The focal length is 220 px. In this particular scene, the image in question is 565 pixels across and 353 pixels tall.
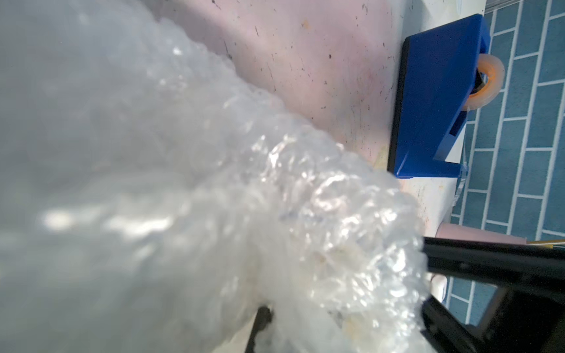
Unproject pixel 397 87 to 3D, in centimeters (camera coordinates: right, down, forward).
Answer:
(13.5, -9.7, 26.7)

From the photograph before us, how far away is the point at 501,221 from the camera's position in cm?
52.4

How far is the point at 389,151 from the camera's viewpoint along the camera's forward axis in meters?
0.272

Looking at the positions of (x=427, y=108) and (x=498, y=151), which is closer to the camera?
(x=427, y=108)

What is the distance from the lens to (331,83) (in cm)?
18.6

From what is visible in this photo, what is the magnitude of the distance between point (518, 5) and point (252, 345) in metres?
0.819

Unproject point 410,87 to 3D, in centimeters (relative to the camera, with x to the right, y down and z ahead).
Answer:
(14.2, -9.3, 25.5)

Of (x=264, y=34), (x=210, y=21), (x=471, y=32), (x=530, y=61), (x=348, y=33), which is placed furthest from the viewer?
(x=530, y=61)

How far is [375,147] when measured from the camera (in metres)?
0.248

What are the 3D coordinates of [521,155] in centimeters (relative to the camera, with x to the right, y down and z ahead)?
(52.5, -4.3, 51.1)

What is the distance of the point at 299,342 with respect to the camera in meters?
0.077

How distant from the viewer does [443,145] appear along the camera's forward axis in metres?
0.246

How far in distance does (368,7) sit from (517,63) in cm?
55.5

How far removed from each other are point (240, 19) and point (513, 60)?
2.296 ft

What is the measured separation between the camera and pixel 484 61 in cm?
22.9

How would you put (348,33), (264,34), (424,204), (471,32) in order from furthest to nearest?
(424,204) → (471,32) → (348,33) → (264,34)

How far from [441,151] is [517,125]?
44.9cm

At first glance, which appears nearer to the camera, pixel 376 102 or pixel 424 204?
pixel 376 102

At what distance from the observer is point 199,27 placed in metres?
0.110

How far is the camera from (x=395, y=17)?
0.802ft

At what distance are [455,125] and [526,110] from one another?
43.1 cm

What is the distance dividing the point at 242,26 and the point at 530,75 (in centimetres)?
69.1

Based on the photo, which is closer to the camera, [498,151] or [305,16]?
[305,16]
